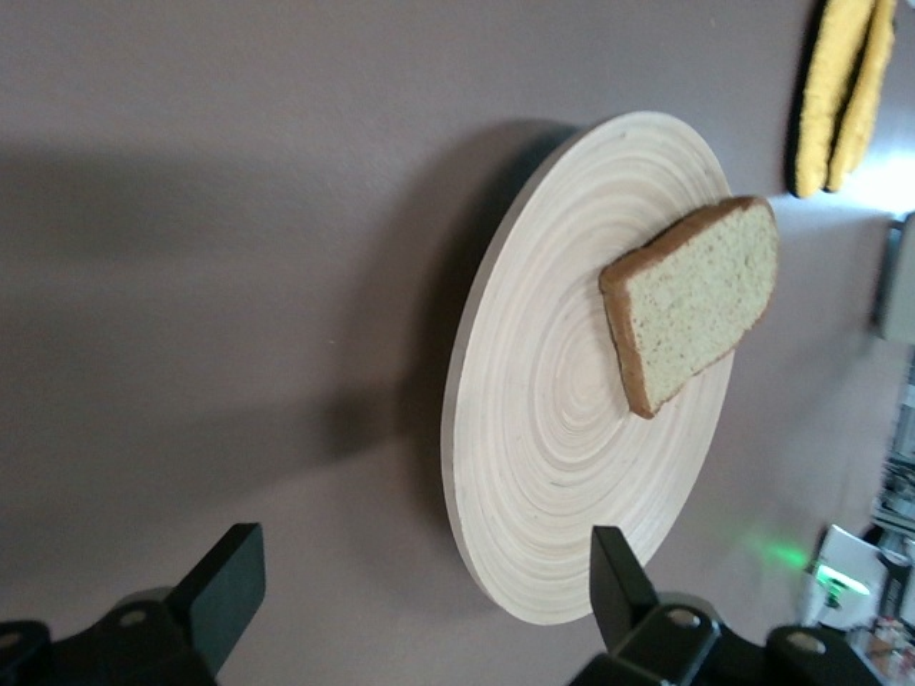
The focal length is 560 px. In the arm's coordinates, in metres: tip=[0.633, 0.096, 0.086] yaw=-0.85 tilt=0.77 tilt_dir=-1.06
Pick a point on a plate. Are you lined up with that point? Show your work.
Plate: at (558, 458)
Where the gripper would land if lowered vertically: (286, 466)
Gap right in the picture ≈ 0.169 m
Gap up in the picture ≈ -0.047 m
Picture right, in the arm's axes = (cos(yaw), sin(yaw)) = (cos(-0.85), sin(-0.85)) = (0.660, -0.751)
Picture up, in the arm's axes = (-sin(yaw), cos(yaw)) = (0.751, 0.660)
Move = gap right · picture right + gap up · picture up = 0.169 · (0.660, -0.751) + (-0.047) · (0.751, 0.660) = (0.076, -0.158) m
Target = tip + move = (0.633, 0.096) + (0.076, -0.158) = (0.709, -0.062) m
Distance to move = √(0.076² + (-0.158)²) = 0.175 m
Lined up (within 0.02 m)? 0.175 ≥ 0.02, so no
